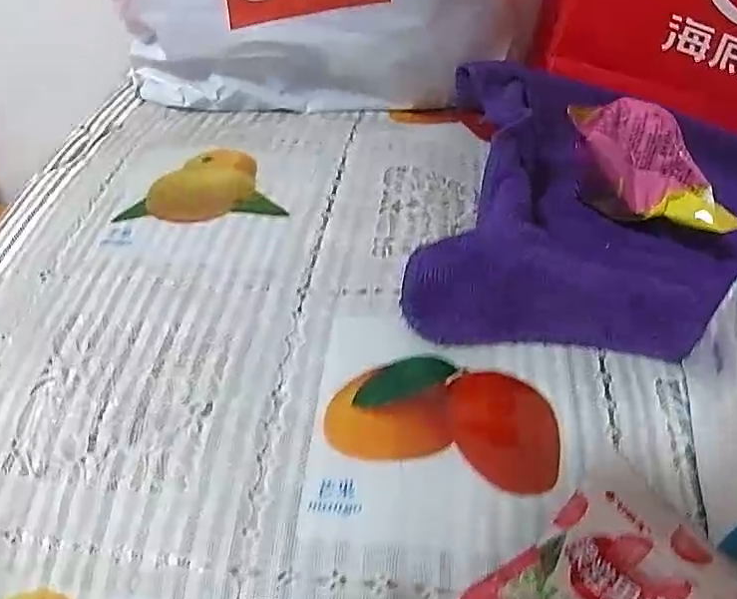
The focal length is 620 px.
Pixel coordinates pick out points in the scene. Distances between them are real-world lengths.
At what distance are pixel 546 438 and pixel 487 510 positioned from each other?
0.127ft

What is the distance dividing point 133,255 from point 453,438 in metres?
0.167

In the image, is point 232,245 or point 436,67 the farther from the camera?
point 436,67

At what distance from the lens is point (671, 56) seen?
1.133ft

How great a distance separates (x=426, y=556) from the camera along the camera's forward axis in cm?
17.1

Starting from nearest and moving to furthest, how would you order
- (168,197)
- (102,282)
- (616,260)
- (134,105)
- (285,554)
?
(285,554)
(102,282)
(616,260)
(168,197)
(134,105)

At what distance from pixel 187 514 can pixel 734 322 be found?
199 mm

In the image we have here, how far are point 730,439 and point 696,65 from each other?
0.277 metres

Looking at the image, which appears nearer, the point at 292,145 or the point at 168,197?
the point at 168,197

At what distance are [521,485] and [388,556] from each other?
0.170ft

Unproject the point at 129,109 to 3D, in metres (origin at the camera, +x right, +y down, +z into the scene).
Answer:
(-0.162, -0.133, 0.379)

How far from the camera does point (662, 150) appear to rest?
277 mm

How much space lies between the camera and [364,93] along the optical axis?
371 mm

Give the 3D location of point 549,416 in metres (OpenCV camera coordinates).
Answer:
(0.065, 0.042, 0.213)

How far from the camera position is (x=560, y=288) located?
0.223m

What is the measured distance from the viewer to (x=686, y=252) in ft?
0.969

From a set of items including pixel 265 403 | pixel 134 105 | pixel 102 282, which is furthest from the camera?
pixel 134 105

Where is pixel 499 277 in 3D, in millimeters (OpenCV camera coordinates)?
(48, -9, 224)

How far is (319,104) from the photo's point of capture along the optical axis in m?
0.379

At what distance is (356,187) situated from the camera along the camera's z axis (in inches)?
12.27

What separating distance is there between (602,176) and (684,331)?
8.7cm

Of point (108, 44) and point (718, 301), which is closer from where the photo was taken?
point (718, 301)

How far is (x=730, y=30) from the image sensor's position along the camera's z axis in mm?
320
